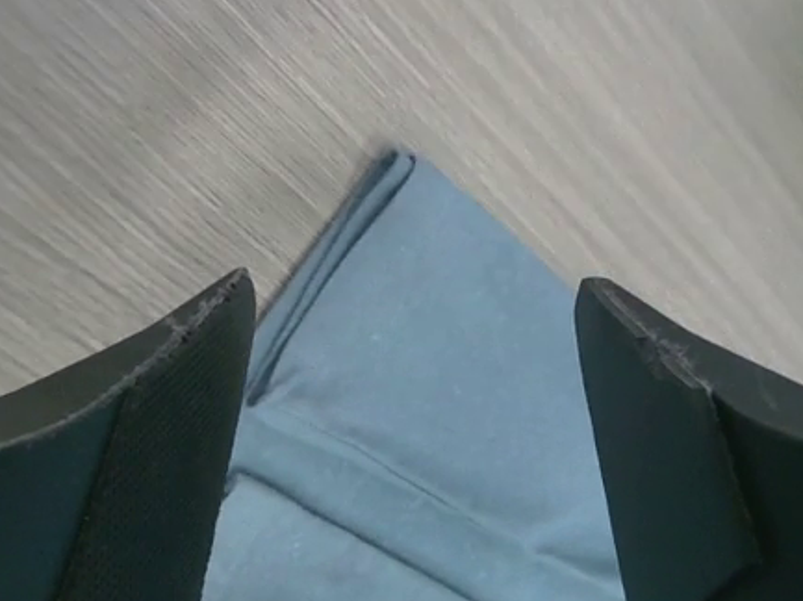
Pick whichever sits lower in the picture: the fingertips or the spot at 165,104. the fingertips
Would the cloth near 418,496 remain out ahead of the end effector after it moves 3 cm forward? no
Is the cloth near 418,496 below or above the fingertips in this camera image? below
